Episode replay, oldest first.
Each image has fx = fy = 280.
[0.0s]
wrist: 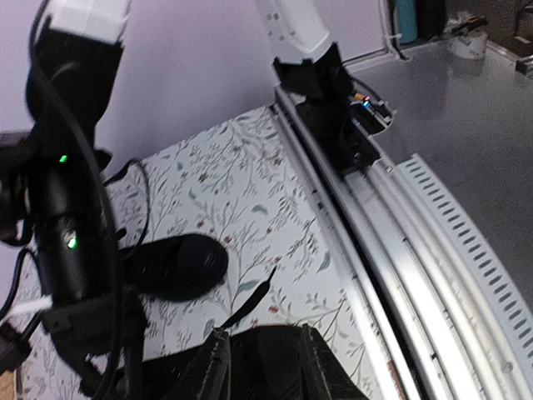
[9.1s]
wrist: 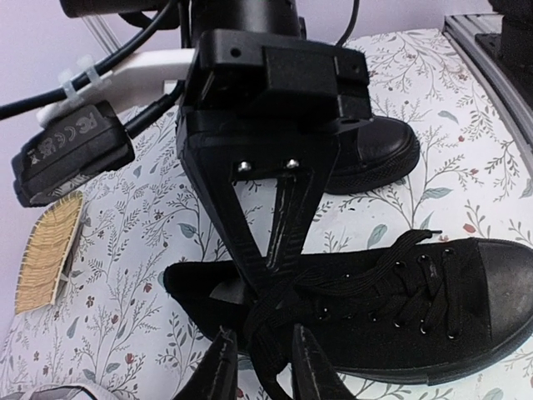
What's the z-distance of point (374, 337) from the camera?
Roughly 141 millimetres from the viewpoint.
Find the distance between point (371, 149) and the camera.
Roughly 219 millimetres from the viewpoint.
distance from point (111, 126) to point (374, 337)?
My estimate is 167 millimetres.
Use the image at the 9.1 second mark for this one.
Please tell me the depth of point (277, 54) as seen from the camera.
Depth: 80 millimetres.
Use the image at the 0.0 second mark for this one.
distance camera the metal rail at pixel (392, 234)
The depth is 295 millimetres.
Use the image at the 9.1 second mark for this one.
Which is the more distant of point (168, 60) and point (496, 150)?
Point (496, 150), I'd say.
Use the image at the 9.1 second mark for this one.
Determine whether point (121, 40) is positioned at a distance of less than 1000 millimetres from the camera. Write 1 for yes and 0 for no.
1
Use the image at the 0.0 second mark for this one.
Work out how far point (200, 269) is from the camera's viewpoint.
The depth is 303 millimetres.
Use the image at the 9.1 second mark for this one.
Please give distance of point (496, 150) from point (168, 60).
They're about 285 millimetres apart.
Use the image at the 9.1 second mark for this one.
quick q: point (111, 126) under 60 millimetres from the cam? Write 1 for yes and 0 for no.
0
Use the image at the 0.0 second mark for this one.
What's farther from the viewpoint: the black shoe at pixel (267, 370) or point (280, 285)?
The more distant is point (280, 285).
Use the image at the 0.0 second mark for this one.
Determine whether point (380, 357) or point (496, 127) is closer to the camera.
Point (380, 357), it seems.
